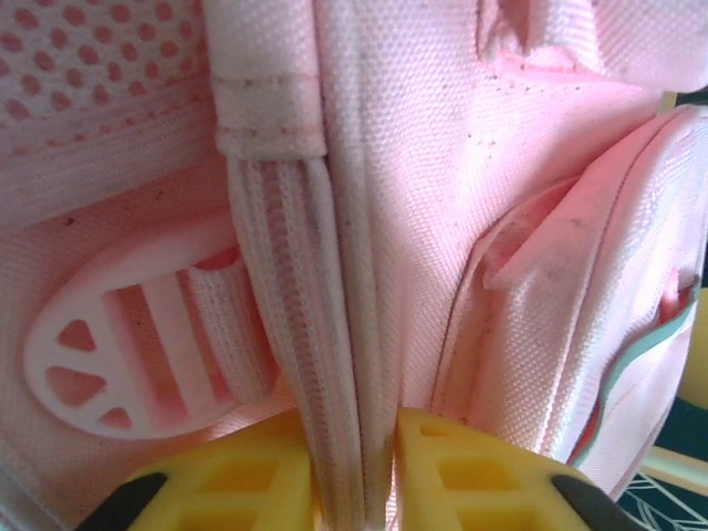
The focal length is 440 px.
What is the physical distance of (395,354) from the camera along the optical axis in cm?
8.2

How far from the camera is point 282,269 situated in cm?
7.0

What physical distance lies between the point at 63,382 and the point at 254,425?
0.04 metres

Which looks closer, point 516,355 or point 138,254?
point 138,254

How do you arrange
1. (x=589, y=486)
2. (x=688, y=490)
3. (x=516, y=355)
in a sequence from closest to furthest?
(x=589, y=486), (x=516, y=355), (x=688, y=490)

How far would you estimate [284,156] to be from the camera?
0.07m

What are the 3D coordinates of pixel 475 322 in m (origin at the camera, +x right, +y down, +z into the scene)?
(0.031, 0.014, 0.109)

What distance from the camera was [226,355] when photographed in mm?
86

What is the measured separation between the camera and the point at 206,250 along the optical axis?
8.2 centimetres

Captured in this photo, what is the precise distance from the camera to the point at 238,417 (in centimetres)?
9.8

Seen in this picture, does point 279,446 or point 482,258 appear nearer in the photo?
point 279,446

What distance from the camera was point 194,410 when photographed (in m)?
0.09

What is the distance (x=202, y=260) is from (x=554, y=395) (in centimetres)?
8.2

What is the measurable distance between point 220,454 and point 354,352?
0.03m

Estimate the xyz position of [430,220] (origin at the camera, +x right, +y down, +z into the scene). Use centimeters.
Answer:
(1.7, -1.0, 9.3)

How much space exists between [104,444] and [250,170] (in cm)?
6.8

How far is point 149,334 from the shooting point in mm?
85

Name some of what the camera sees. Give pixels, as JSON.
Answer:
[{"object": "white plastic strap buckle", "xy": [123, 354]}]
